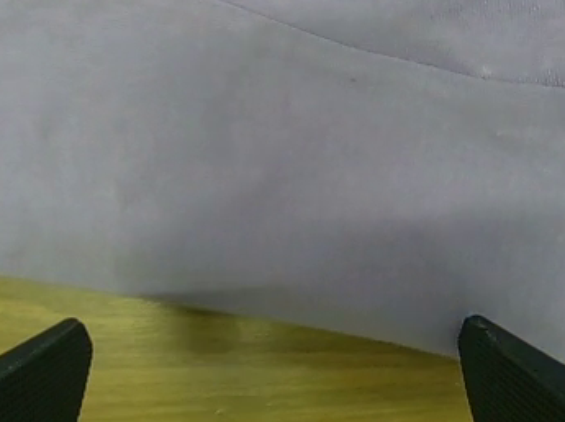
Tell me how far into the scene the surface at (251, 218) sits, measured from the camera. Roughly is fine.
16 centimeters
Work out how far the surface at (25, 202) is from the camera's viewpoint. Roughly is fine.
17 centimeters
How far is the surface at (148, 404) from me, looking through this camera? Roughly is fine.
18 centimeters
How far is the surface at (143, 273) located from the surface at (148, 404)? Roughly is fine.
4 centimeters
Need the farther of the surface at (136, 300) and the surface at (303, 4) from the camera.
the surface at (136, 300)
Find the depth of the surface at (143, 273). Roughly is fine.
17 centimeters
